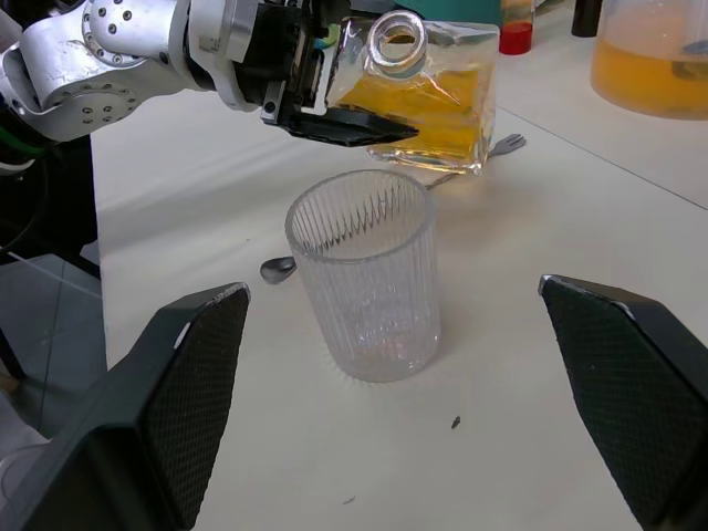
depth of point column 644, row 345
roughly 6.8 cm
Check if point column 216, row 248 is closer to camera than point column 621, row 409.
no
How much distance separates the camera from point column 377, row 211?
roughly 22.5 cm
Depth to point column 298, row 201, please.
roughly 21.0 cm
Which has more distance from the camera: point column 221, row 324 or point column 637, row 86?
point column 637, row 86
